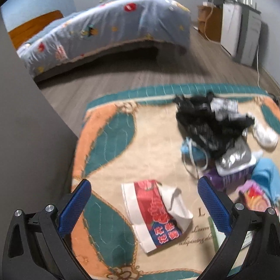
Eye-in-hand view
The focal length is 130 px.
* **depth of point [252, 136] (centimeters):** 19.5
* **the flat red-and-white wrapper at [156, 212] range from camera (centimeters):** 14.6
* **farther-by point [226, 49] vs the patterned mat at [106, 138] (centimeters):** 62.4
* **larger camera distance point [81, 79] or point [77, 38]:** point [81, 79]
